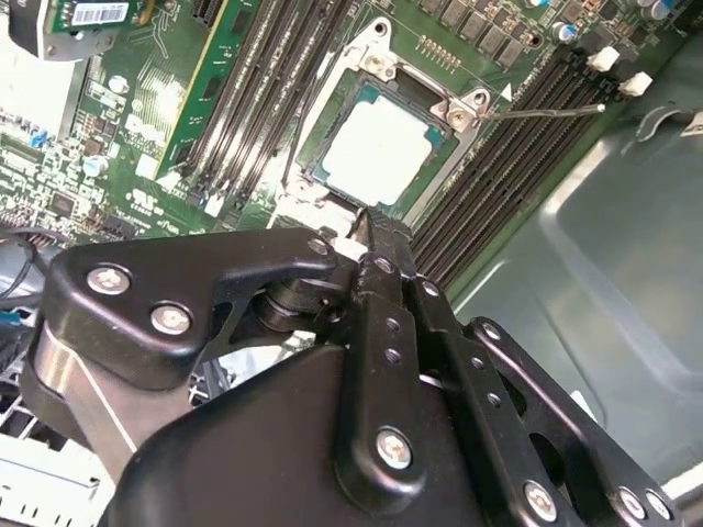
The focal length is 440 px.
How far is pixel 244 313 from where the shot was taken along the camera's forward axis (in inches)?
4.22

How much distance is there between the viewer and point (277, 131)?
212 mm

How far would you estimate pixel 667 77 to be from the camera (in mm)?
193

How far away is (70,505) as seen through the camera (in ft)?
0.796

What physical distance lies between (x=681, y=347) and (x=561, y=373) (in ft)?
0.148

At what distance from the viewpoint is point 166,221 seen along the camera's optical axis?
0.241 metres

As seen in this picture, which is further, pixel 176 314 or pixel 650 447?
pixel 650 447

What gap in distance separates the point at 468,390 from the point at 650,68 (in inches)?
7.77

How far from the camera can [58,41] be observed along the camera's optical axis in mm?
140

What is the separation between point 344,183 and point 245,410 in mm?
168

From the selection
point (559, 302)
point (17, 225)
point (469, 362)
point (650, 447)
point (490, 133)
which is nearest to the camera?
point (469, 362)

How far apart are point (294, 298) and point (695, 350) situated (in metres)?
0.124

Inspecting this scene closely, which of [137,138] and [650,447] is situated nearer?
[650,447]

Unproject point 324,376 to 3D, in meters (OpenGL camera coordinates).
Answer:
(-0.004, -0.020, -0.077)

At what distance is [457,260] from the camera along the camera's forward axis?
9.83 inches

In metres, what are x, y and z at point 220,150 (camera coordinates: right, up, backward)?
(-0.064, 0.055, -0.216)

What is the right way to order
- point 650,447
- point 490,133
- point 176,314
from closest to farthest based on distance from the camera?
point 176,314
point 650,447
point 490,133

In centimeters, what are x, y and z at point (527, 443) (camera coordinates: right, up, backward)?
(3.2, -3.2, -7.7)

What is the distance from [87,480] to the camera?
0.232 meters

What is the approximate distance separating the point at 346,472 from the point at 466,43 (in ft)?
0.625

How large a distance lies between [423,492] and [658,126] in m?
0.199

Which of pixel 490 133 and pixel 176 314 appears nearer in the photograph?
pixel 176 314

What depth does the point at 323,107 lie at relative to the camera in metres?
0.206
